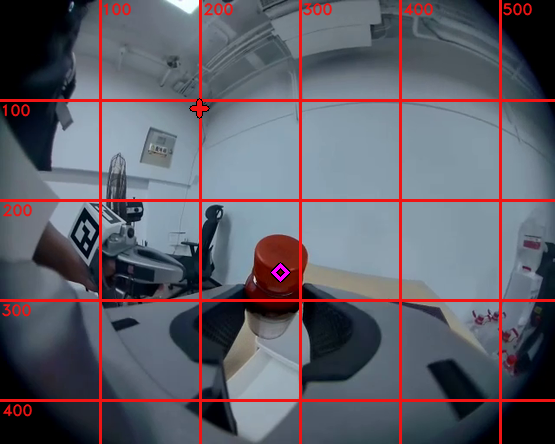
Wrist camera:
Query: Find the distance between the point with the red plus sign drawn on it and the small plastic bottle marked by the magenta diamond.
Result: 2.87 metres
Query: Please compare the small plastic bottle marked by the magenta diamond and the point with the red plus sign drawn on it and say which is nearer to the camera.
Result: the small plastic bottle marked by the magenta diamond
